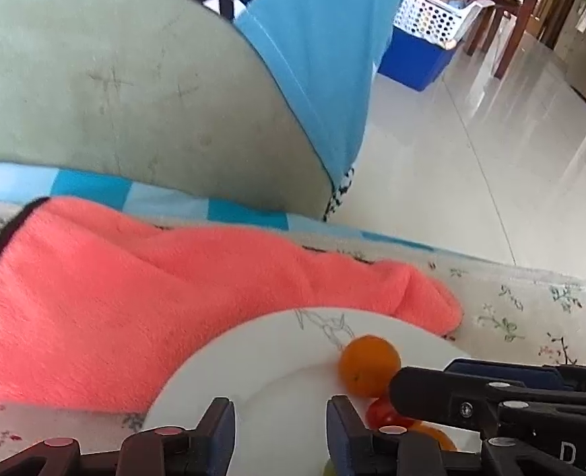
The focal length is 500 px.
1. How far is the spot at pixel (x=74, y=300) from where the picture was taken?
Roughly 210 mm.
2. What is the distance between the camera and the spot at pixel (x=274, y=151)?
Roughly 337 mm.
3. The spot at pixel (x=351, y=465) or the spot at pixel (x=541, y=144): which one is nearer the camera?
The spot at pixel (x=351, y=465).
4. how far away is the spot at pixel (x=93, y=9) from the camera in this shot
Roughly 278 mm.
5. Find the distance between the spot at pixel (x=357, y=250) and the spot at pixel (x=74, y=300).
Roughly 193 mm.
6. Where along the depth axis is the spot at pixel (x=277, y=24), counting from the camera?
Roughly 281 mm.
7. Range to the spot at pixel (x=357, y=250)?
Roughly 340 mm.
